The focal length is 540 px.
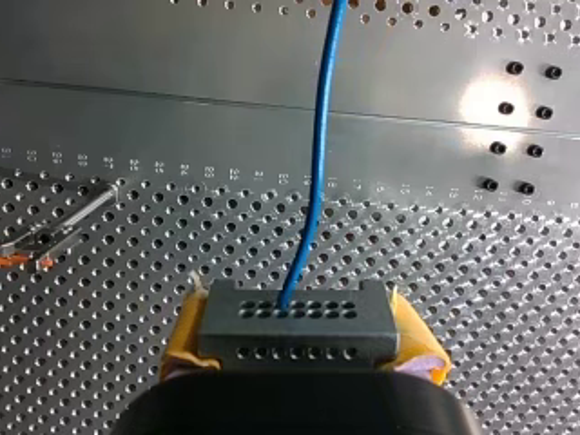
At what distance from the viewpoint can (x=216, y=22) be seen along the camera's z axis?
40.9 centimetres

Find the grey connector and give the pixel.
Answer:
[298, 321]

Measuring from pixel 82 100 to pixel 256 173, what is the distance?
0.144 meters

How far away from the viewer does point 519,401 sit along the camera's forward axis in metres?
0.501

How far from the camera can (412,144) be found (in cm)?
43.5

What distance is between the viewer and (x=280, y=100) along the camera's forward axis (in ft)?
1.395

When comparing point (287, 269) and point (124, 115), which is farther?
point (287, 269)

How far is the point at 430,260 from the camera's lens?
1.517ft

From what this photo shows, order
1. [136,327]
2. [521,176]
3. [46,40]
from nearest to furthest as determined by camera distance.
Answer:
1. [46,40]
2. [521,176]
3. [136,327]

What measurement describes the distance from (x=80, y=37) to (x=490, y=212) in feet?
1.144

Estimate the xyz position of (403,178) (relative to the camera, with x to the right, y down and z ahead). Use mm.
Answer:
(92, -32, 443)

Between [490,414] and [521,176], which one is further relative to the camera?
[490,414]

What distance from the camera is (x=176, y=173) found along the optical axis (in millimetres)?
440

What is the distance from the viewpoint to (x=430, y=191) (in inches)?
17.55

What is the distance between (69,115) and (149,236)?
0.113 m

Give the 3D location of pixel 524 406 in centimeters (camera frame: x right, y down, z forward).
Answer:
(21.7, 17.6, 50.3)

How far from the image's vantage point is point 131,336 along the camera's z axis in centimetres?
47.9

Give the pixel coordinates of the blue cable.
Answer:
(316,182)

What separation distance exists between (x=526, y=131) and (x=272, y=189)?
0.675 ft
